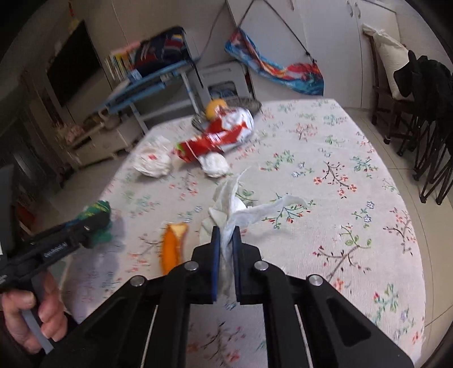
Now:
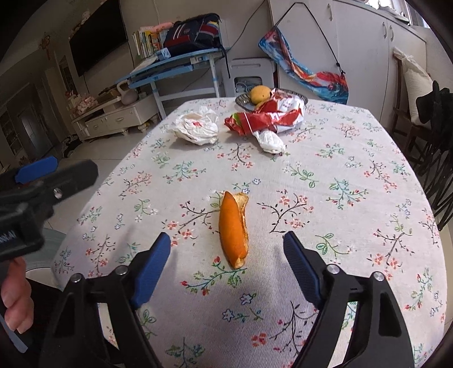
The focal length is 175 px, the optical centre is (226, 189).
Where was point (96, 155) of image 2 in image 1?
[91, 182]
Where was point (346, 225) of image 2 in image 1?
[280, 246]
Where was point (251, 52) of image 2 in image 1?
[221, 56]
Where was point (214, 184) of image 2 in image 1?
[164, 216]
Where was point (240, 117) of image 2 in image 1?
[183, 147]
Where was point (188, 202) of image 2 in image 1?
[145, 234]
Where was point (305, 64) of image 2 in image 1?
[275, 60]
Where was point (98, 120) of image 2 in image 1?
[87, 148]
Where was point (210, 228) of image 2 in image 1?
[160, 256]
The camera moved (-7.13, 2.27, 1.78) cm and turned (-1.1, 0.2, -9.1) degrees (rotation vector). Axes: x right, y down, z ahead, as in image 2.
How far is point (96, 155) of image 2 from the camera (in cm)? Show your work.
Match in image 1: (91, 182)
Lens distortion: too large to triangulate
Depth by eye ≈ 144.3 cm
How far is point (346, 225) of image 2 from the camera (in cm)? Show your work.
Match in image 1: (280, 246)
Lens distortion: too large to triangulate
Depth by eye ≈ 13.2 cm
